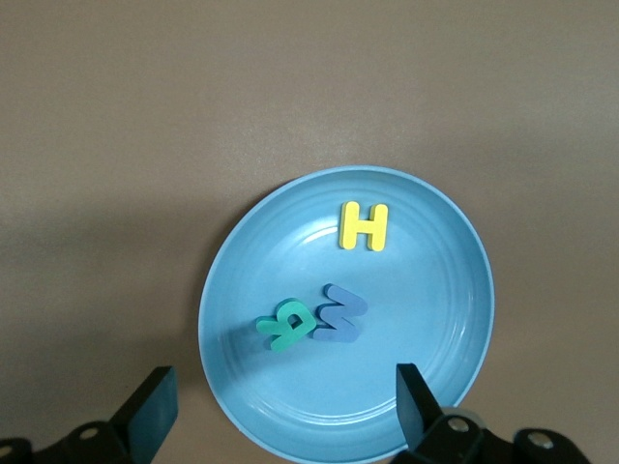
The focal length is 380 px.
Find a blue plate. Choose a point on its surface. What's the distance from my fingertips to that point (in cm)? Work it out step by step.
Where the fingertips would meet: pixel (287, 369), depth: about 16.4 cm
Blue plate: pixel (314, 401), depth: about 25.6 cm
Forward = object depth - fingertip depth = 25.6 - 16.4 = 9.2 cm
Right of the fingertips: about 1.3 cm
Down from the fingertips: about 5.6 cm
Distance = sqrt(forward^2 + right^2 + down^2) = sqrt(9.2^2 + 1.3^2 + 5.6^2) = 10.8 cm
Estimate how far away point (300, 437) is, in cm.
24.5
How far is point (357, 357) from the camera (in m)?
0.262
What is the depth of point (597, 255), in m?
0.307
